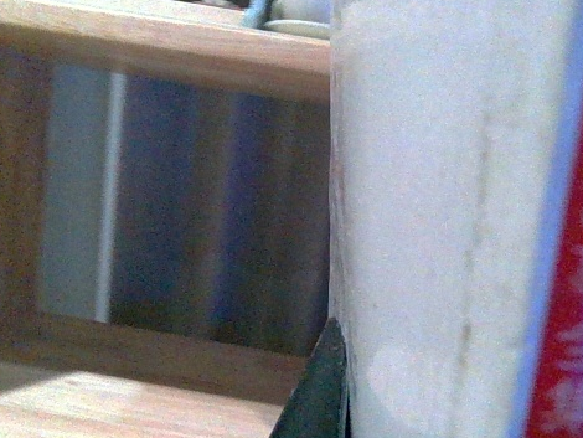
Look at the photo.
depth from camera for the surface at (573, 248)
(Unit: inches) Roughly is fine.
Its depth is about 2 in.
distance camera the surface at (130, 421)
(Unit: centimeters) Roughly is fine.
The depth is 48 cm.
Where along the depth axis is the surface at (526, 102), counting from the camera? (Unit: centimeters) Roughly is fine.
Its depth is about 6 cm.
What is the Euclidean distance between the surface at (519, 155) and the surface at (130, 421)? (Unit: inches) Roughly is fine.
It comes to 20 in.
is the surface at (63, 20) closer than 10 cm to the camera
No
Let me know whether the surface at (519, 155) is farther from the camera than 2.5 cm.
Yes
